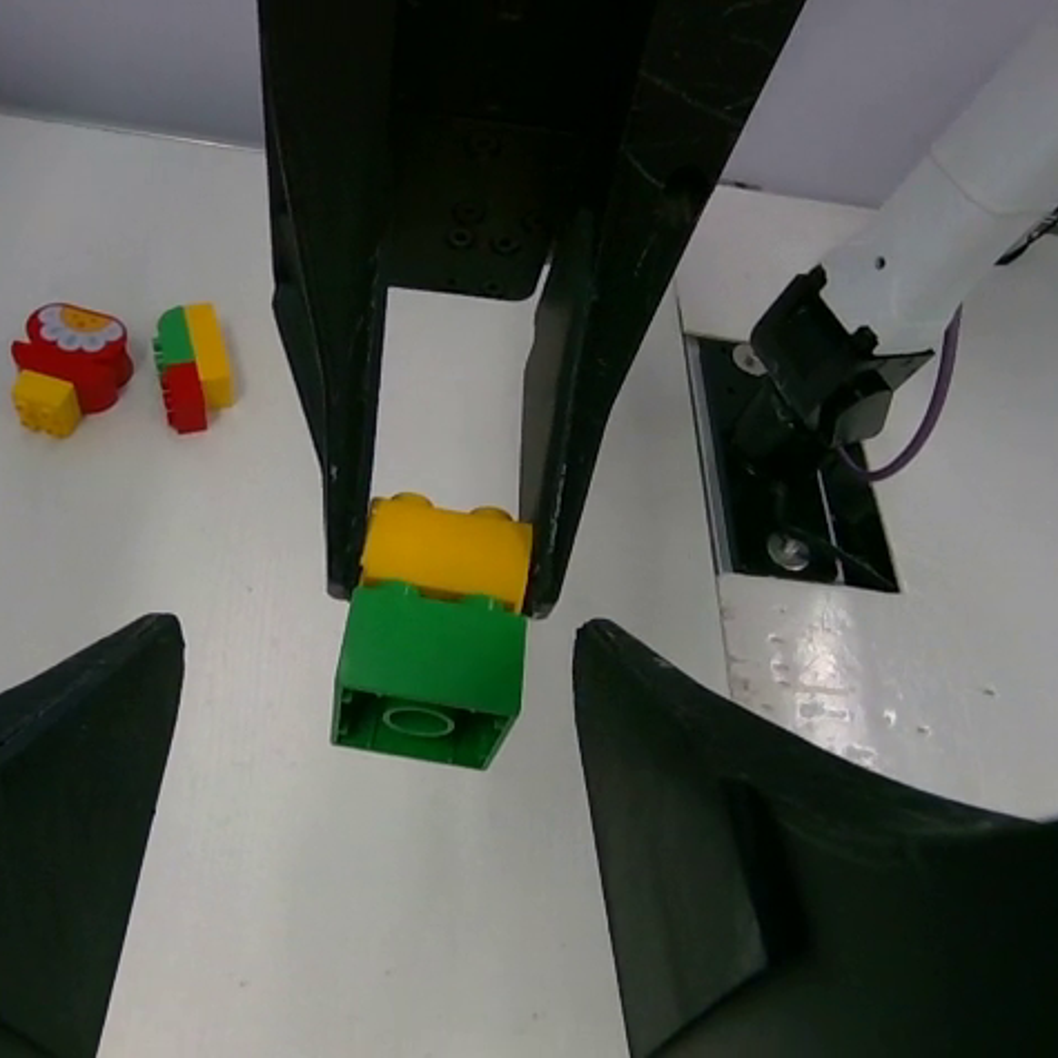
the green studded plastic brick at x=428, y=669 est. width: 3.0 cm.
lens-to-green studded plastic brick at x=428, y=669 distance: 14.5 cm.
